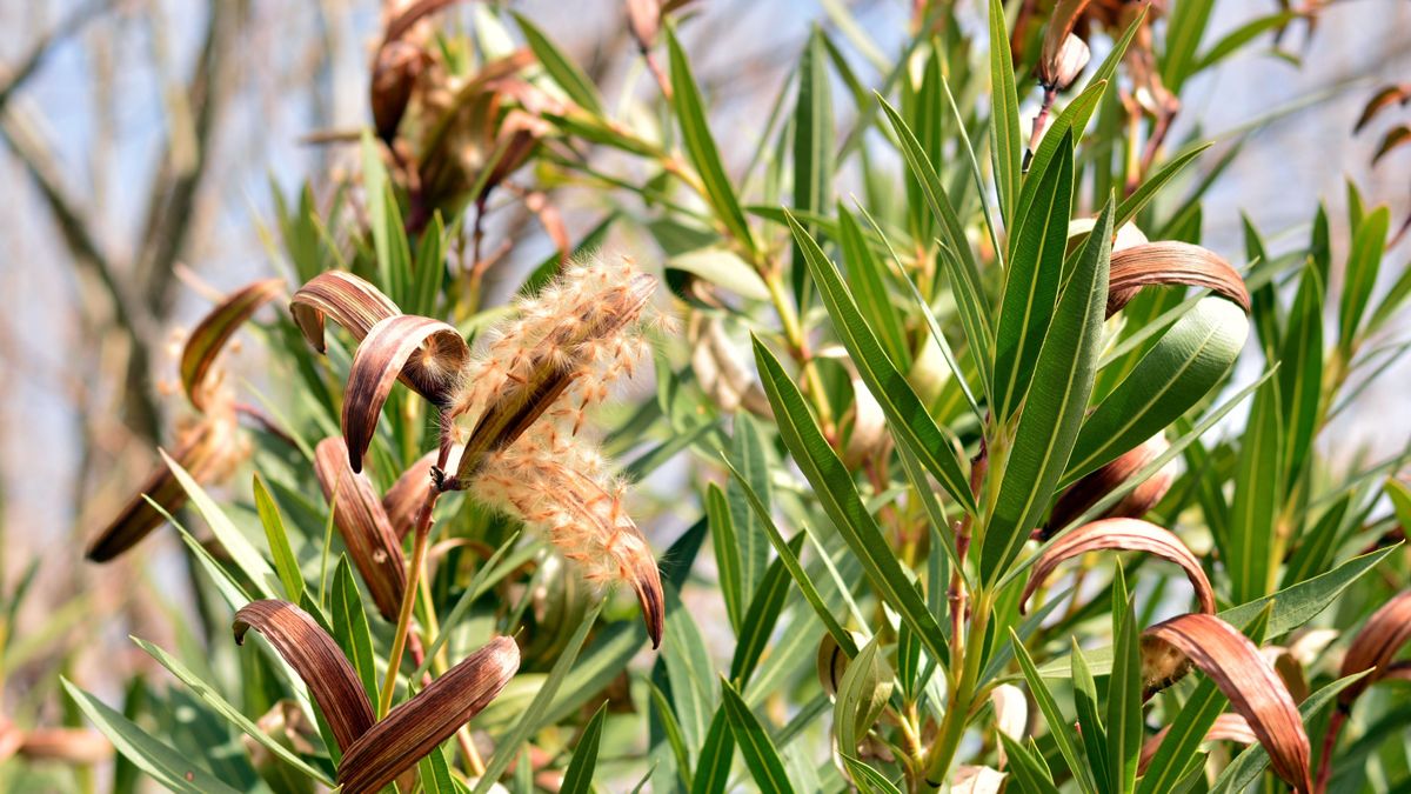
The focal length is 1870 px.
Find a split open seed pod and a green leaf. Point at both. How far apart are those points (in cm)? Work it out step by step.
Split open seed pod: at (1121, 542), depth ≈ 56.4 cm
Green leaf: at (1050, 406), depth ≈ 52.8 cm
Difference across the image ≈ 5.0 cm
Depth difference = 56.4 - 52.8 = 3.6 cm
Straight-line distance = sqrt(difference across the image^2 + depth difference^2) = sqrt(5.0^2 + 3.6^2) = 6.2 cm
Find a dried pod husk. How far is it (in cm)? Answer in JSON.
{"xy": [362, 526], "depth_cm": 63.4}
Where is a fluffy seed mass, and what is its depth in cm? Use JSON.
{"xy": [556, 441], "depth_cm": 55.3}
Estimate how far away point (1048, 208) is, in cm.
53.4
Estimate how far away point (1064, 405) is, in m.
0.525
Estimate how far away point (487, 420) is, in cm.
53.8
